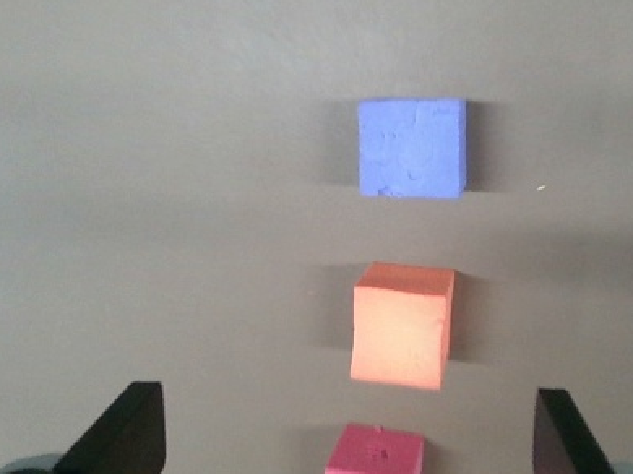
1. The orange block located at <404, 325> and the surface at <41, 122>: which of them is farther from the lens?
the surface at <41, 122>
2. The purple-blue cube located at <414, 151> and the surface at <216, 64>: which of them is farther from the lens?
the surface at <216, 64>
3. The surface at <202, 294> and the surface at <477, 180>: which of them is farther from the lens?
the surface at <202, 294>
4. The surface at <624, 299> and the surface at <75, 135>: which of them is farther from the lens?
the surface at <75, 135>
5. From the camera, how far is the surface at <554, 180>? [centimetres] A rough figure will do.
40cm
